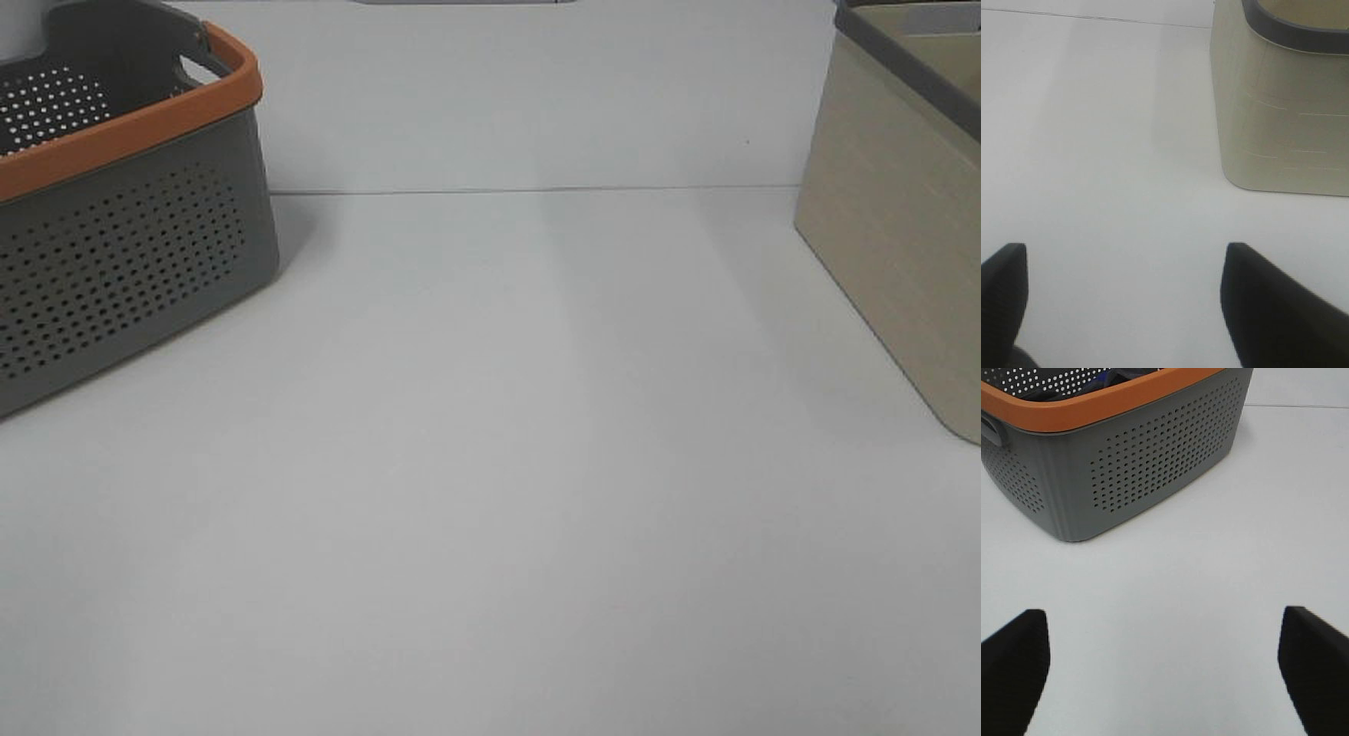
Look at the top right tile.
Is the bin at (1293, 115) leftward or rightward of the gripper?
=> Right.
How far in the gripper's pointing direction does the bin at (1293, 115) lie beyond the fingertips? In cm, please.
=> Roughly 23.9 cm.
